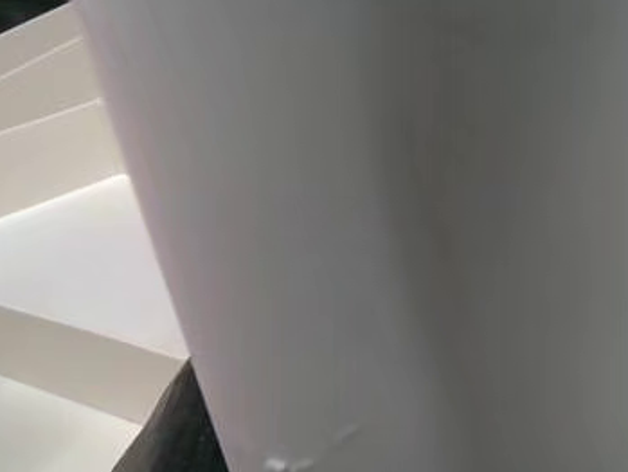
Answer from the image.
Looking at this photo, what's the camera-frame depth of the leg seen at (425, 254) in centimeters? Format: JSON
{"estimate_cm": 5.1}
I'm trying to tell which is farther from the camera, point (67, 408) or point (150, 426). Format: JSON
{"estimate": "point (67, 408)"}
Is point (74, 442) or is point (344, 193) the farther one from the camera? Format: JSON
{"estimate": "point (74, 442)"}
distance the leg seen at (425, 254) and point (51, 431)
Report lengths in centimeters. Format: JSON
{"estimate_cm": 17.1}
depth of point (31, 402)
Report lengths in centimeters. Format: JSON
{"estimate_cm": 20.4}
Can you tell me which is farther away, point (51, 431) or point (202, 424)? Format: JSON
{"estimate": "point (51, 431)"}
